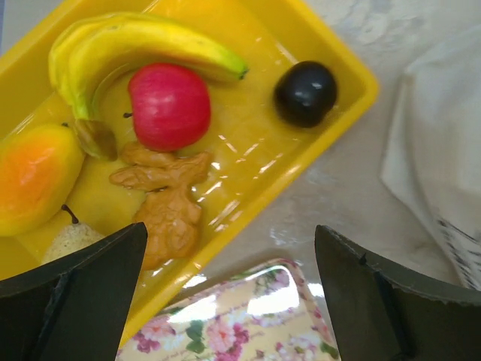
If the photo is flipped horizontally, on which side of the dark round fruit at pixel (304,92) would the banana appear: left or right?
right
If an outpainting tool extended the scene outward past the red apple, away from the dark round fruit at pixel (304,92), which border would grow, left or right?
left
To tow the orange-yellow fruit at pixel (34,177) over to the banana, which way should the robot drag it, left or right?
right
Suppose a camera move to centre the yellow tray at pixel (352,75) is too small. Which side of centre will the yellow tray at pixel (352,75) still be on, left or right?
right
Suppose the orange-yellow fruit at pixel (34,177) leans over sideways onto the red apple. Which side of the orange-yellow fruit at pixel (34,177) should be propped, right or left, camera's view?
right
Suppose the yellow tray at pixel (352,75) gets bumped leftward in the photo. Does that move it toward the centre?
yes
